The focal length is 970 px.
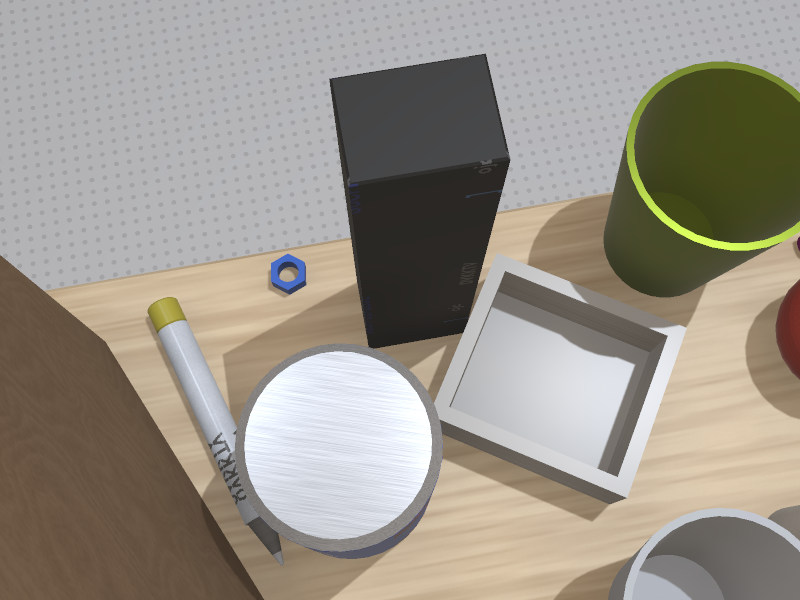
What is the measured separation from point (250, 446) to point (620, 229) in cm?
19.1

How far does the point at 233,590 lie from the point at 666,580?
0.630 feet

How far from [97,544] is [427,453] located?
0.455 ft

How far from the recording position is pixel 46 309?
362mm

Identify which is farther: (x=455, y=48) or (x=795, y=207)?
(x=455, y=48)

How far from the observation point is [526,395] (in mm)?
454

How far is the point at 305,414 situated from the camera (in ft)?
1.13

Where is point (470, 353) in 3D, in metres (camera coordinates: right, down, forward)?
(0.031, 0.024, 0.426)

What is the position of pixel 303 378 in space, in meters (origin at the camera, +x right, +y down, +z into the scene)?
(-0.035, 0.028, 0.347)

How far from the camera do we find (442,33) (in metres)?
1.20

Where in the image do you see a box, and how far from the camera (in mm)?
[420,191], 285 mm

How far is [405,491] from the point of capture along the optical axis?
0.34m

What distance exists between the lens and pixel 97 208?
1136 millimetres

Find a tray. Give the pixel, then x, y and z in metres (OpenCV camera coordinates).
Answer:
(558,379), at (0.075, 0.037, 0.456)

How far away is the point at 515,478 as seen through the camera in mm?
446

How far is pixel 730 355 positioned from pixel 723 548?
10.2cm

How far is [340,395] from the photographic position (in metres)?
0.34

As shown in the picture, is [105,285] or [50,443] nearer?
[50,443]

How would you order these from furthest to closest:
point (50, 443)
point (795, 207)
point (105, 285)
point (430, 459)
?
point (105, 285) > point (795, 207) > point (430, 459) > point (50, 443)
